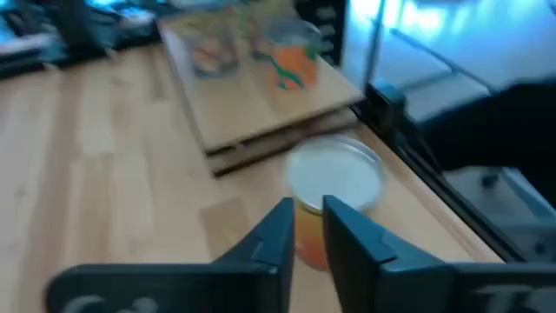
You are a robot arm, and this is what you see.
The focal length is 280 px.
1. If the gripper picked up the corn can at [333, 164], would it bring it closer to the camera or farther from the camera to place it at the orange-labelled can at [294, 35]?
farther
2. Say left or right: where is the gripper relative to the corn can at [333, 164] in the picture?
left
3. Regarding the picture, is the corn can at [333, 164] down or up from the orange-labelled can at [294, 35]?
down
